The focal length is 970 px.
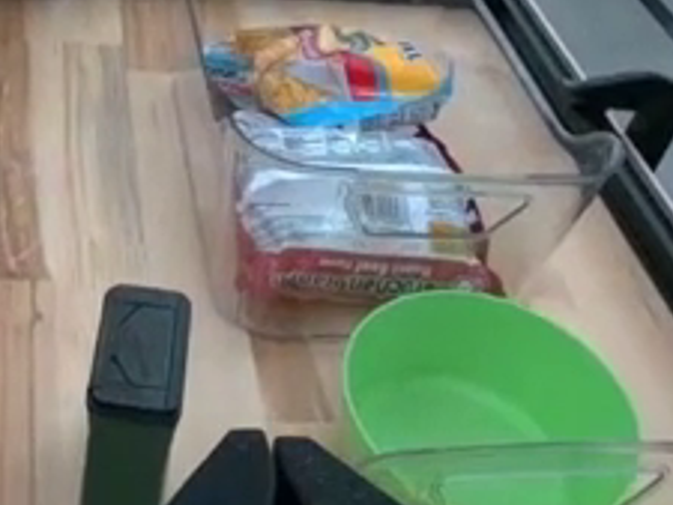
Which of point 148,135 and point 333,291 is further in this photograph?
point 148,135

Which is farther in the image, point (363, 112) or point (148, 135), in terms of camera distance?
point (148, 135)

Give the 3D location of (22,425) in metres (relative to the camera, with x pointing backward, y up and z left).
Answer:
(-0.382, -0.071, 0.129)

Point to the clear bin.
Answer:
[426, 97]

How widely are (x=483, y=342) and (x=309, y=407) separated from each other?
0.270ft

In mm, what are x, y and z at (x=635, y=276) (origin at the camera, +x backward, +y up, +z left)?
(-550, -14, -157)

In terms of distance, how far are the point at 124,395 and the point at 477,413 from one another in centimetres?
19.1

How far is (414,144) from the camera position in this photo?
0.501 metres

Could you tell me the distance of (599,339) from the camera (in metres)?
0.506

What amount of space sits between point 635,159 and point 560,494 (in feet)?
0.934

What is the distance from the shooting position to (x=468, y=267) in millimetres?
468

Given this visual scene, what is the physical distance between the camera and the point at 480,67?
683mm

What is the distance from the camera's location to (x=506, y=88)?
2.186 ft

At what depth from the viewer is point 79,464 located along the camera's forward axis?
1.232 feet

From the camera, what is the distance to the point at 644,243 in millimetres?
563

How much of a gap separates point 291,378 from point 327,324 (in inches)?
1.35

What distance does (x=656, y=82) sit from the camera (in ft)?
2.074
